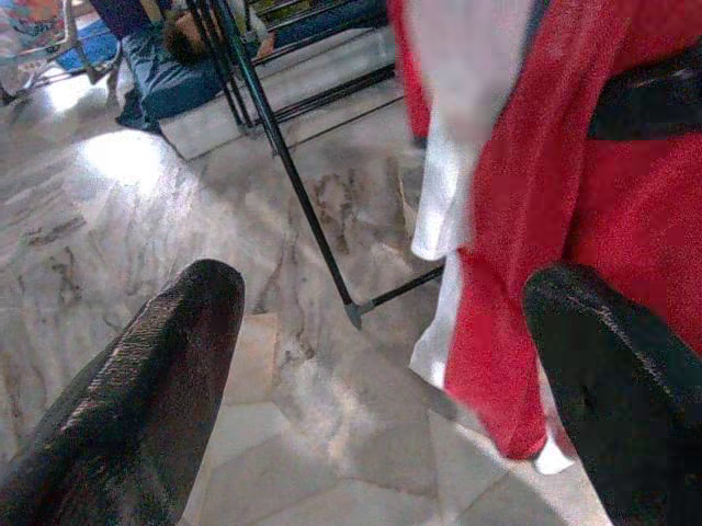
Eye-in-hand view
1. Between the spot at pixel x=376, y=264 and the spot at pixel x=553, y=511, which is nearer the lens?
the spot at pixel x=553, y=511
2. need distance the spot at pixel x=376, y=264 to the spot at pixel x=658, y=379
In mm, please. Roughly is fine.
883mm
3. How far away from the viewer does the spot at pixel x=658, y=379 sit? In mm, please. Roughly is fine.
61mm
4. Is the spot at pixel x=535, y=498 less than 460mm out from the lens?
no
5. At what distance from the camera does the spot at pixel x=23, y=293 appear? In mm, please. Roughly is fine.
1065mm
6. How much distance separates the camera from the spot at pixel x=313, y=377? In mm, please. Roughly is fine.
830mm
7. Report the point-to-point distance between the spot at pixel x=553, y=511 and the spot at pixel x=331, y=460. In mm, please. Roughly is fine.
343mm
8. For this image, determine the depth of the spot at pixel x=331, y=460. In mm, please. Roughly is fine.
739mm
